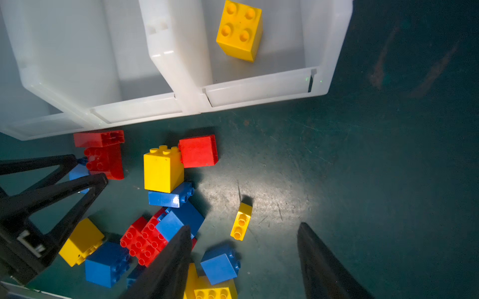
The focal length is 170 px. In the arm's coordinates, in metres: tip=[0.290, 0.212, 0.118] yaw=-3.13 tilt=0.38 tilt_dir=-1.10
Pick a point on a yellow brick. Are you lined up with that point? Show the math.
Yellow brick: pixel (163, 165)
Spot straight below the gripper: (254, 173)
Error right in the image ≈ -0.095 m
Error up in the image ≈ 0.014 m
Image right, in the arm's axes = (cos(yaw), sin(yaw)) = (cos(-3.13), sin(-3.13)) = (-1.000, -0.012)
Image up, in the arm's axes = (-sin(yaw), cos(yaw)) = (0.012, -1.000)
Move = error right · image right + error up · image up = -0.095 · (-1.000, -0.012) + 0.014 · (0.012, -1.000) = (0.095, -0.013) m
New position = tip + move = (0.290, 0.212) + (0.095, -0.013) = (0.385, 0.199) m
Distance to move = √(0.095² + (-0.013)²) = 0.096 m
Lined up (within 0.02 m)? 0.096 ≥ 0.02, so no
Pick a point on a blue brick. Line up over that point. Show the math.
Blue brick: pixel (107, 265)
Spot straight below the gripper: (254, 173)
Error right in the image ≈ -0.187 m
Error up in the image ≈ -0.115 m
Image right, in the arm's axes = (cos(yaw), sin(yaw)) = (cos(-3.13), sin(-3.13)) = (-1.000, -0.012)
Image up, in the arm's axes = (-sin(yaw), cos(yaw)) = (0.012, -1.000)
Move = error right · image right + error up · image up = -0.187 · (-1.000, -0.012) + (-0.115) · (0.012, -1.000) = (0.186, 0.117) m
New position = tip + move = (0.290, 0.212) + (0.186, 0.117) = (0.476, 0.329) m
Distance to move = √(0.186² + 0.117²) = 0.220 m
Already lined up (within 0.02 m)? 0.220 ≥ 0.02, so no
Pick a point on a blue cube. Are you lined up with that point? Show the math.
Blue cube: pixel (173, 199)
Spot straight below the gripper: (254, 173)
Error right in the image ≈ -0.087 m
Error up in the image ≈ -0.023 m
Image right, in the arm's axes = (cos(yaw), sin(yaw)) = (cos(-3.13), sin(-3.13)) = (-1.000, -0.012)
Image up, in the arm's axes = (-sin(yaw), cos(yaw)) = (0.012, -1.000)
Move = error right · image right + error up · image up = -0.087 · (-1.000, -0.012) + (-0.023) · (0.012, -1.000) = (0.087, 0.024) m
New position = tip + move = (0.290, 0.212) + (0.087, 0.024) = (0.377, 0.236) m
Distance to move = √(0.087² + 0.024²) = 0.090 m
Lined up (within 0.02 m)? 0.090 ≥ 0.02, so no
